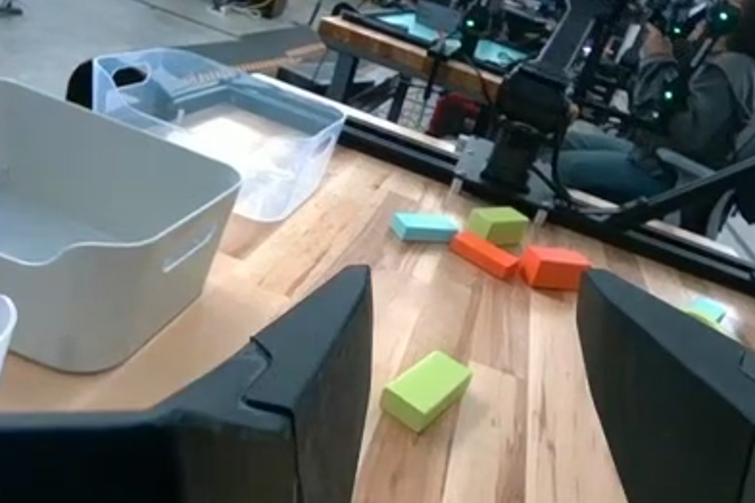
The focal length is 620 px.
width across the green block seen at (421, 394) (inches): 1.2
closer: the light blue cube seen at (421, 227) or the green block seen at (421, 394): green block
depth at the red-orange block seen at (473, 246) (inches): 22.7
